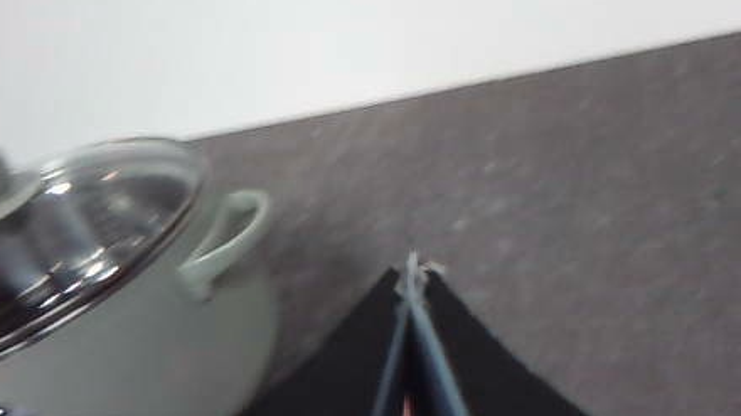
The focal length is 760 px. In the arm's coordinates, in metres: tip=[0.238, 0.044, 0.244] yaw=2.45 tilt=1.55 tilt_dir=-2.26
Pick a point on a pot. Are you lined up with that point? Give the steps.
Pot: pixel (120, 357)
Where the gripper would land, going straight down: below the image
Gap right in the image ≈ -0.180 m
Gap up in the image ≈ 0.187 m
Image right, in the arm's axes = (cos(yaw), sin(yaw)) = (cos(2.45), sin(2.45)) = (-0.770, 0.638)
Image up, in the arm's axes = (-sin(yaw), cos(yaw)) = (-0.638, -0.770)
Move = gap right · image right + gap up · image up = -0.180 · (-0.770, 0.638) + 0.187 · (-0.638, -0.770) = (0.019, -0.259) m
Goal = tip + move = (0.238, 0.044) + (0.019, -0.259) = (0.257, -0.215) m
Distance to move = √(0.019² + (-0.259)²) = 0.260 m
Lined up (within 0.02 m)? 0.260 ≥ 0.02, so no
